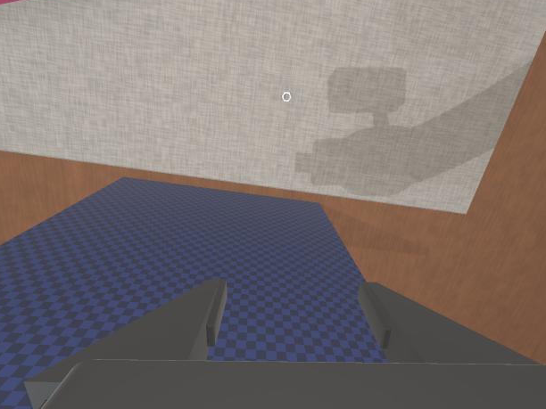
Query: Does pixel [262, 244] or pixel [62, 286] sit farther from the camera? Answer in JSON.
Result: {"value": "pixel [262, 244]"}
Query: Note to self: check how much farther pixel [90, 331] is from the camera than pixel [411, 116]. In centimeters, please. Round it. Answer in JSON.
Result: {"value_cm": 9}
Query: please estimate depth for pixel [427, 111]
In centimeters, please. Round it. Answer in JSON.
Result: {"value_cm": 32}
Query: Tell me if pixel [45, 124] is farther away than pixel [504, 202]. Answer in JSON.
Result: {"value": false}
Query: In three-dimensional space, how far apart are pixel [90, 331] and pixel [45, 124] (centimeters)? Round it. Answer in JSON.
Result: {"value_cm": 31}
